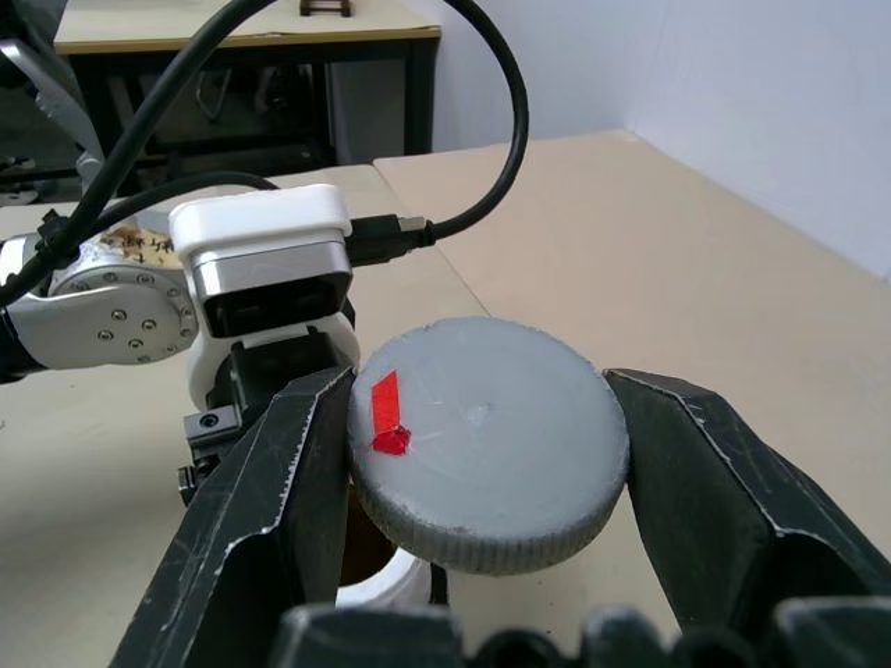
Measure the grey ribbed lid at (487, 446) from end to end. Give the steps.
Physical size ≈ 4.4 cm
Edges: (350, 446), (627, 446)
Size in pixels = 627 − 350 = 277 px
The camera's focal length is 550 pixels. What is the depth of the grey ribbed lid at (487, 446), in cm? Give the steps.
Distance from the camera = focal length × physical size ÷ size in pixels = 550 × 4.4 ÷ 277 = 8.7 cm
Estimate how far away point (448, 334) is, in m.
0.105
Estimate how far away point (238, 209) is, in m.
0.143
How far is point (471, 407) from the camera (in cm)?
9.2
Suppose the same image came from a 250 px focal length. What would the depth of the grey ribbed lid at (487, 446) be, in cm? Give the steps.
Distance from the camera = focal length × physical size ÷ size in pixels = 250 × 4.4 ÷ 277 = 4.0 cm
